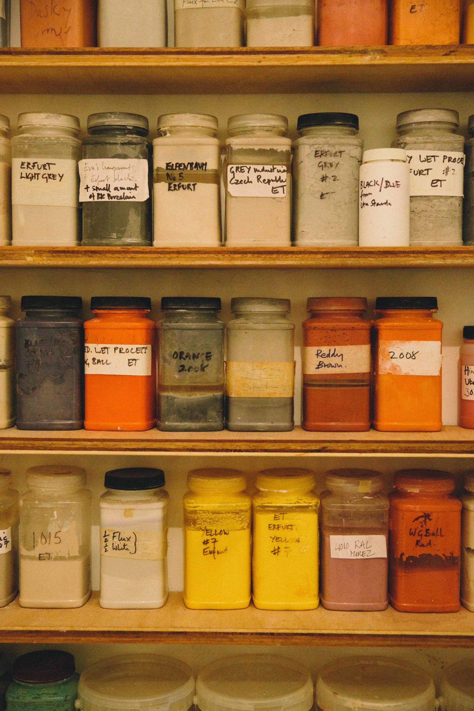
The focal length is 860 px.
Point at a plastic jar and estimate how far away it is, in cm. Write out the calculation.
Pixel: (133, 540)
Edges: (133, 608), (135, 467)
Span in pixels = sqrt((135 - 133)^2 + (608 - 467)^2) = 141 px
Physical span: about 15.7 cm
Depth = focal length * physical span / span in pixels = 860 * 15.7 / 141 = 95.8 cm
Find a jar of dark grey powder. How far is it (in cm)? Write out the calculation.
Pixel: (433, 174)
Edges: (428, 109), (438, 245)
Span in pixels = sqrt((438 - 428)^2 + (245 - 109)^2) = 136 px
Physical span: about 15.0 cm
Depth = focal length * physical span / span in pixels = 860 * 15.0 / 136 = 94.9 cm
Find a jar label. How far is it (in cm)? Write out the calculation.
Pixel: (113, 180)
Edges: (80, 179), (147, 180)
Span in pixels = sqrt((147 - 80)^2 + (180 - 179)^2) = 67 px
Physical span: about 7.2 cm
Depth = focal length * physical span / span in pixels = 860 * 7.2 / 67 = 92.4 cm
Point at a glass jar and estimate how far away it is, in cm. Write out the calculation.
Pixel: (55, 538)
Edges: (53, 606), (55, 464)
Span in pixels = sqrt((55 - 53)^2 + (606 - 464)^2) = 142 px
Physical span: about 16.0 cm
Depth = focal length * physical span / span in pixels = 860 * 16.0 / 142 = 96.9 cm
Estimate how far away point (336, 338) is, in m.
0.957
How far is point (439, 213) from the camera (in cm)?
94.9
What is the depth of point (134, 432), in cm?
95.4
